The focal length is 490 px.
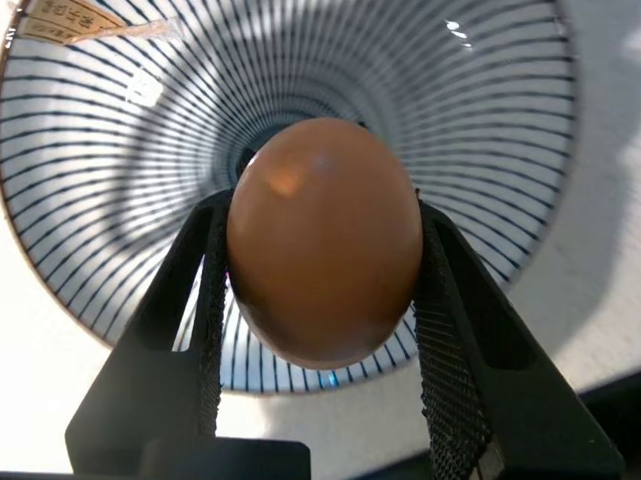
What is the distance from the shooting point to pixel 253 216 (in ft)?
0.317

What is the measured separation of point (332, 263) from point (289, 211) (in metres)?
0.013

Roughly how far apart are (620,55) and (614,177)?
0.051 meters

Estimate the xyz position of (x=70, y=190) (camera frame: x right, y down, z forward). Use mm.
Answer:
(-85, -17, 158)

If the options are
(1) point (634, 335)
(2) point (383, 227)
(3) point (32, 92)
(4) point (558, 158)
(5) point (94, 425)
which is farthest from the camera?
(1) point (634, 335)

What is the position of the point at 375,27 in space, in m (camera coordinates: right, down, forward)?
(0.017, -0.067, 0.156)

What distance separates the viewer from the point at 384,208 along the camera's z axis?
9.8 cm

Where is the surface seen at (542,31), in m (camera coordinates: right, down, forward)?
(0.068, -0.064, 0.156)

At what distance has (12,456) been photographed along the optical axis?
235 millimetres

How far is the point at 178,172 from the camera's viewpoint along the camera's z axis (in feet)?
0.554

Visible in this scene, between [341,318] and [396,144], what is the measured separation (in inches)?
3.95

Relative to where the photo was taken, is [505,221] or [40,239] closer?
[40,239]

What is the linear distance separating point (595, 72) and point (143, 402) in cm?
19.3

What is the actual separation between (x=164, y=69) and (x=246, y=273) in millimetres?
86

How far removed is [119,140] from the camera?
0.158 metres

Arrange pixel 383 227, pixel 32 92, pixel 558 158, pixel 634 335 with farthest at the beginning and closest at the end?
pixel 634 335 → pixel 558 158 → pixel 32 92 → pixel 383 227

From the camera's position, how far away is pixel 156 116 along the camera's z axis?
0.157m

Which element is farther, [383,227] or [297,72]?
[297,72]

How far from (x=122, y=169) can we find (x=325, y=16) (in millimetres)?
84

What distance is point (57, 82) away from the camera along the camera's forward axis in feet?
0.455

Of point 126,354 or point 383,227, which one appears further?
point 383,227

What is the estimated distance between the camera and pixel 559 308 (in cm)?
24.7

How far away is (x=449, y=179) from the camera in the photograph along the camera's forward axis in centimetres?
18.7
